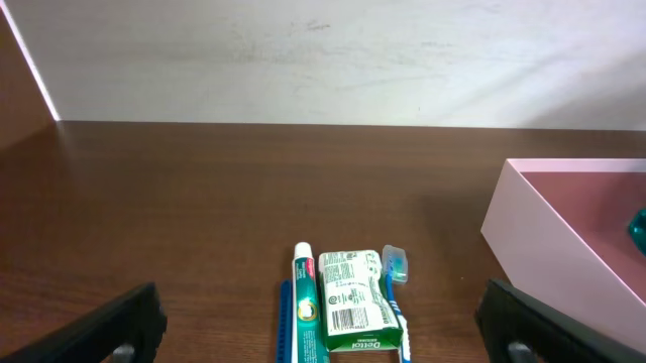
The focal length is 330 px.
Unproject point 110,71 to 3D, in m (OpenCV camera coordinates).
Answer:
(-0.383, -0.201, 0.583)

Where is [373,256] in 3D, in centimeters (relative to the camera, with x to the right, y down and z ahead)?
(4.6, 6.7, 29.7)

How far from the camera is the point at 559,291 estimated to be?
24.1 centimetres

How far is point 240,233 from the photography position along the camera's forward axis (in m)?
0.366

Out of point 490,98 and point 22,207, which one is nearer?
point 22,207

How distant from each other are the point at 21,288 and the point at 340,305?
0.970ft

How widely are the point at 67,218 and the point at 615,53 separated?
0.841 metres

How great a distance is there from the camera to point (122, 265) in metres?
0.324

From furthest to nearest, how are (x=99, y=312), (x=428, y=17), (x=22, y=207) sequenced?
1. (x=428, y=17)
2. (x=22, y=207)
3. (x=99, y=312)

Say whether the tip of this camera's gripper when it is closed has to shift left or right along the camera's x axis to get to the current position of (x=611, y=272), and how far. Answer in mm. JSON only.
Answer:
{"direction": "right", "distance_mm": 174}

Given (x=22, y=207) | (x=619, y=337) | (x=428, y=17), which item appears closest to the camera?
(x=619, y=337)

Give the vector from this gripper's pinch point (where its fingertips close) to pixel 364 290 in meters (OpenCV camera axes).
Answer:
(0.034, 0.052, 0.165)

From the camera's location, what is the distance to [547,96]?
1.901 ft

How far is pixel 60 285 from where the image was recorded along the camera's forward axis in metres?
0.302

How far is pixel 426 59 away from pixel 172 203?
457mm

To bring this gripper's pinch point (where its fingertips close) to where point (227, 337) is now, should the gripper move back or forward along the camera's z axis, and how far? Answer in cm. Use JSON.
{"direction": "forward", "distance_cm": 16.6}

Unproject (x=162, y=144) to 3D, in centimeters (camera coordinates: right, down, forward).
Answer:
(-27.3, -6.4, 55.1)

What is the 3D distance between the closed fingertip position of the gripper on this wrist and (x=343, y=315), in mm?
162

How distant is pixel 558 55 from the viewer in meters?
0.542

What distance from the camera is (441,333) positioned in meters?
0.266

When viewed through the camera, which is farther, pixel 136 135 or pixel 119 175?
pixel 136 135

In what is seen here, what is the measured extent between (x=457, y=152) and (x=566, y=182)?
22.0cm

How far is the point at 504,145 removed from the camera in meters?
0.555

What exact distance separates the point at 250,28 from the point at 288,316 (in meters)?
0.462

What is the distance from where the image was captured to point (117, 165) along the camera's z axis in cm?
49.1

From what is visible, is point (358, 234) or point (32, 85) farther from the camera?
point (32, 85)

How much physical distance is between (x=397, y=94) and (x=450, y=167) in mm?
178
